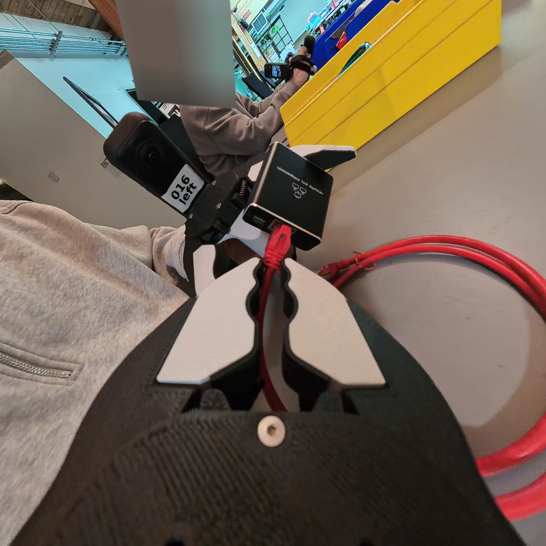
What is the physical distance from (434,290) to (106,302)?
33.7cm

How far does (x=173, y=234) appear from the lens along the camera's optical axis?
1.262 ft

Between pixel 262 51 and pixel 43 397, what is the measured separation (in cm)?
685.4

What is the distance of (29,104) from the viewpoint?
10.163ft

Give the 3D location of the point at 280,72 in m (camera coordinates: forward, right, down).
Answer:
(0.891, 0.030, -0.778)

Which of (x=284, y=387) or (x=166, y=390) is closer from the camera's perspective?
(x=166, y=390)

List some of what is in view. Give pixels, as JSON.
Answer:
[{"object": "red ethernet cord", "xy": [264, 304]}]

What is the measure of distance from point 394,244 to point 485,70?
28.0 cm

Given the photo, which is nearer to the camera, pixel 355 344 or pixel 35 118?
pixel 355 344

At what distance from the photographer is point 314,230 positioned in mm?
148

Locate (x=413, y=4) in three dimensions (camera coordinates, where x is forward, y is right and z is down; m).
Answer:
(0.391, 0.240, -0.458)

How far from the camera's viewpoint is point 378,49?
0.283m

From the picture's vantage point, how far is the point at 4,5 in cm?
284.0

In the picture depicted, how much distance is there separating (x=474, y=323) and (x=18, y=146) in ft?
17.811

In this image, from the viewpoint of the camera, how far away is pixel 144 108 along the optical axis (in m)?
4.222

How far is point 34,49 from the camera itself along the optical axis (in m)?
2.977

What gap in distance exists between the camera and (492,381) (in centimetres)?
11.7

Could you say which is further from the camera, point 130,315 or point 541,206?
point 130,315
